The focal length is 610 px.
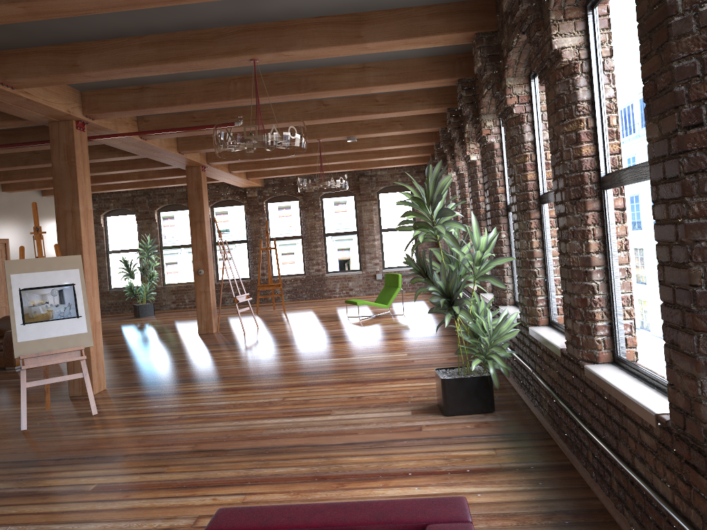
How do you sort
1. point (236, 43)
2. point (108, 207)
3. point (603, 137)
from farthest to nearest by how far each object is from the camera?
1. point (108, 207)
2. point (236, 43)
3. point (603, 137)

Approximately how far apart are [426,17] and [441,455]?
3429 millimetres

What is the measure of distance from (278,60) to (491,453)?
11.9ft

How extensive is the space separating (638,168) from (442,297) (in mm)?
2316

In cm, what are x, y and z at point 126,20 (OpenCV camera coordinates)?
(-181, -173, 489)

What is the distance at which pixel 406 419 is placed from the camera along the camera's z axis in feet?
16.3

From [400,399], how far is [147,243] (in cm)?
1227

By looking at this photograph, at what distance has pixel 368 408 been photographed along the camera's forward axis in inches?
212

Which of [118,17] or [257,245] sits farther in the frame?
[257,245]

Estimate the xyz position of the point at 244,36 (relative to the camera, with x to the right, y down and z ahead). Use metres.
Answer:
(-0.93, -1.70, 5.19)

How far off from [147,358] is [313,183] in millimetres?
3568

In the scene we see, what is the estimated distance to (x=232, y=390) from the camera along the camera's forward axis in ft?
21.4

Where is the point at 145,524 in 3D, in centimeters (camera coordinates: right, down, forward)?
(-116, 160, 341)

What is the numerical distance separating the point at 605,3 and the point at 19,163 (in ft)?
31.2

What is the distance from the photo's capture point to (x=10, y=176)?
37.7 ft

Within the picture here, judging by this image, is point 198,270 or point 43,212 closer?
point 198,270

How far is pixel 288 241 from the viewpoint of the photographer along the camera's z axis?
16.1 m

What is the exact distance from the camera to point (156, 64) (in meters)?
5.25

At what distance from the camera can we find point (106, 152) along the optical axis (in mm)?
9831

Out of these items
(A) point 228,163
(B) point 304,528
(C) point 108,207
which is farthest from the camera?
(C) point 108,207

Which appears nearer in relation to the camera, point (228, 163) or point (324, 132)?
point (324, 132)

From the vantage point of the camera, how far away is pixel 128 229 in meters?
16.5

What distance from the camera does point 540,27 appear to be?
12.0 ft
